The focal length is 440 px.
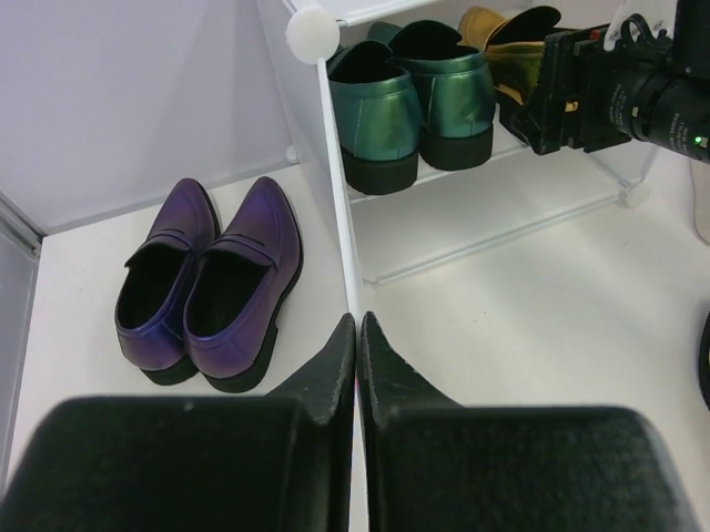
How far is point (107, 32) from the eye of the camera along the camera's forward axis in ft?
1.686

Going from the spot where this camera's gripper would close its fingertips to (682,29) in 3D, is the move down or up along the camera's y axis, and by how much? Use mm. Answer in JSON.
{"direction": "up", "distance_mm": 161}

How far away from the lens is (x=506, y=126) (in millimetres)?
456

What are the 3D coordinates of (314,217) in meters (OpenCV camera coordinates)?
(-0.068, -0.074, 0.637)

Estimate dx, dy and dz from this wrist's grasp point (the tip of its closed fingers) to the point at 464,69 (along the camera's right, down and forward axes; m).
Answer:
(0.093, -0.194, 0.230)

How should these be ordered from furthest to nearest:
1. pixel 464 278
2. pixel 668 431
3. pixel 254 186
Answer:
pixel 254 186 → pixel 464 278 → pixel 668 431

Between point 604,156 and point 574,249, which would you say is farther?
point 604,156

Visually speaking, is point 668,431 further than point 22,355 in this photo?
No

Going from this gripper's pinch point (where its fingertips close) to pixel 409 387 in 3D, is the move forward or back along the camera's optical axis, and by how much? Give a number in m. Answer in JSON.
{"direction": "back", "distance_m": 0.064}

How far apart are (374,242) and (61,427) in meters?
0.553

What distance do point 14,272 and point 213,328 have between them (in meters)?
0.405

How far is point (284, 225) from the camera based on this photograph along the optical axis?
57.0 centimetres

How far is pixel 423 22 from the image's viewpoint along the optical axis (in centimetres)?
42.1

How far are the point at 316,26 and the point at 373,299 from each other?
0.328m

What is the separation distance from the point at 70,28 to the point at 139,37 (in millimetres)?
71

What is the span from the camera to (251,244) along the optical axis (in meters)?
0.507

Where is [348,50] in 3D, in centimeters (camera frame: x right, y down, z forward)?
(-1.1, -19.9, 39.5)

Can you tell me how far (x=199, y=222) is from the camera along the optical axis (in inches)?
22.39

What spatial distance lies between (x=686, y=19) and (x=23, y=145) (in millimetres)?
725

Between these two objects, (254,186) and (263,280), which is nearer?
(263,280)

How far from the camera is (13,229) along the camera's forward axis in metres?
0.649

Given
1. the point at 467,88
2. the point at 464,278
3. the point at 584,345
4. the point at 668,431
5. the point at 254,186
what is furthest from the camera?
the point at 254,186

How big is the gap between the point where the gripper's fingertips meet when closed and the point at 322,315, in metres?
0.395

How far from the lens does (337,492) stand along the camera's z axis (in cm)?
6.1

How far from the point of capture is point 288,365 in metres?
0.505

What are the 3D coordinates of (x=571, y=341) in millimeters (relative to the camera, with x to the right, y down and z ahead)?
(238, 83, 486)
